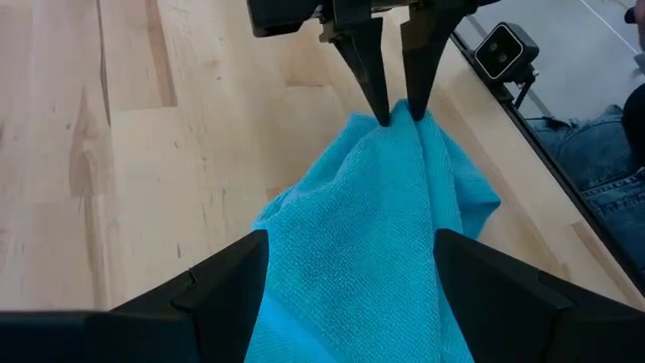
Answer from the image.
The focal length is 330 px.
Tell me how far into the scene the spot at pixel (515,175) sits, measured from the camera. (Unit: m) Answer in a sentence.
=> It's 0.299 m away.
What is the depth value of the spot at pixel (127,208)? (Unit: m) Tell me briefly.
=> 0.191 m, roughly.
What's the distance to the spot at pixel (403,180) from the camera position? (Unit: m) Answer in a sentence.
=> The camera is 0.195 m from the spot at pixel (403,180).
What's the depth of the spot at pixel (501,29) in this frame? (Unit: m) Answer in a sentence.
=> That's 0.336 m.
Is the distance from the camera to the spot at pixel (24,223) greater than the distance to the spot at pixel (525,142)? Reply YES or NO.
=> NO
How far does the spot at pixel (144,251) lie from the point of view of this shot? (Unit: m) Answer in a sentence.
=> I'd estimate 0.181 m.
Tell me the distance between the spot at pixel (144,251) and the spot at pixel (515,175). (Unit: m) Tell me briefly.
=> Just about 0.304 m.
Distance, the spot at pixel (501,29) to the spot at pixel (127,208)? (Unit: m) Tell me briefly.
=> Close to 0.376 m.
